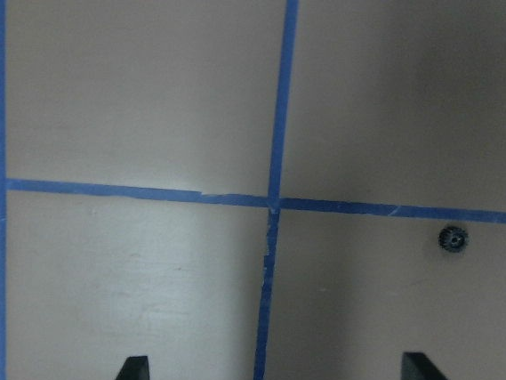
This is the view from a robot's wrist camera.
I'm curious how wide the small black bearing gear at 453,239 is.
0.023 metres
